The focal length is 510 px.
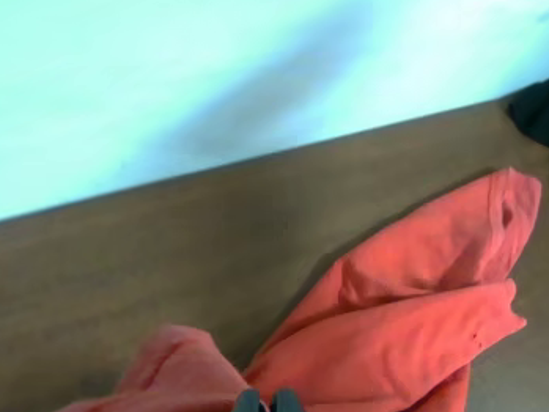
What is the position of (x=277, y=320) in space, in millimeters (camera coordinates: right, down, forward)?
(3, 98, 436)

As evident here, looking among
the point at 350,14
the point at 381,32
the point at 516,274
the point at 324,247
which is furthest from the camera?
the point at 516,274

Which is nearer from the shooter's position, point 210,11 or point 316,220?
point 210,11

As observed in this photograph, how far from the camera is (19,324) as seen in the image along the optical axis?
38.3cm

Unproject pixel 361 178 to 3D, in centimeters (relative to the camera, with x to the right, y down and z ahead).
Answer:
(9.2, -2.9, 54.9)

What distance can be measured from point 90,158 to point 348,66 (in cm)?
24.1

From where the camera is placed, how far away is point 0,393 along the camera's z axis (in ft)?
1.160

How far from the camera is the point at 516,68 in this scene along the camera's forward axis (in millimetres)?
637

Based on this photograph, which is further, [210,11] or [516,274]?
[516,274]

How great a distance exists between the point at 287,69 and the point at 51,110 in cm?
19.0

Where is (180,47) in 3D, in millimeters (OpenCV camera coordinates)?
(-66, -110, 362)

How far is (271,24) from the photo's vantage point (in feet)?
1.259

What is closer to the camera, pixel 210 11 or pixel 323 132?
pixel 210 11

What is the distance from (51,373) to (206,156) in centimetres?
23.0

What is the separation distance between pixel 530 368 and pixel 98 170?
17.00 inches

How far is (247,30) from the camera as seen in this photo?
37.9 cm

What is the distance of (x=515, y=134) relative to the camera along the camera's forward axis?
2.146ft

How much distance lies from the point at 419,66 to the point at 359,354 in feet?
0.986

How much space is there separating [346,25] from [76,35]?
0.705 feet

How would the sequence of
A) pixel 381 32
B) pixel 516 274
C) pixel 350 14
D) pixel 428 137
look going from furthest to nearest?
pixel 428 137 > pixel 516 274 > pixel 381 32 > pixel 350 14

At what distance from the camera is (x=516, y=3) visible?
51.5cm

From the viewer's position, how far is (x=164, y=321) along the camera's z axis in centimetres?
41.1

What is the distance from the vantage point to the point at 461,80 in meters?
0.596
